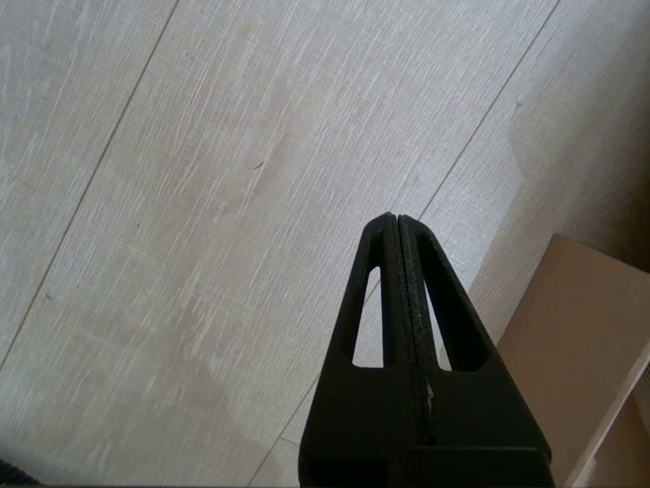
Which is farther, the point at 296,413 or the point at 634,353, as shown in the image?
the point at 296,413

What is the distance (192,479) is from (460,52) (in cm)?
38.7

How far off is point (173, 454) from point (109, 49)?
0.30 metres

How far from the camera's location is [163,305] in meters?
0.34

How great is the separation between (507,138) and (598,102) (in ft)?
0.23

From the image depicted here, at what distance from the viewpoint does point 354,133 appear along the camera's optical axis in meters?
0.31

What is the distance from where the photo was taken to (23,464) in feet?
1.20

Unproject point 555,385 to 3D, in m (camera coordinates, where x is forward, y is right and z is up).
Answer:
(0.290, 0.152, -0.094)

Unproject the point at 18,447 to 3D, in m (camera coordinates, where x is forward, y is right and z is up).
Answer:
(0.362, -0.235, -0.156)

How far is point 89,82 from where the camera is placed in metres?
0.30

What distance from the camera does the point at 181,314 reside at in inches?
13.35

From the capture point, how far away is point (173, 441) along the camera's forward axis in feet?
1.21

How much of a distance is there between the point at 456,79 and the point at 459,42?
0.078 feet

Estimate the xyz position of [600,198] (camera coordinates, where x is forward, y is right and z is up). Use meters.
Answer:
(0.335, 0.211, 0.035)

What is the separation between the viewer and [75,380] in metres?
0.35

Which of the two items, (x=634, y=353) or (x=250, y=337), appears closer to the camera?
(x=634, y=353)

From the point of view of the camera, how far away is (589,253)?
299 mm

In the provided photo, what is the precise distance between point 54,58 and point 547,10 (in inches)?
12.57

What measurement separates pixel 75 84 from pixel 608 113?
1.192 feet

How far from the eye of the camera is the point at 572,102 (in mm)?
315
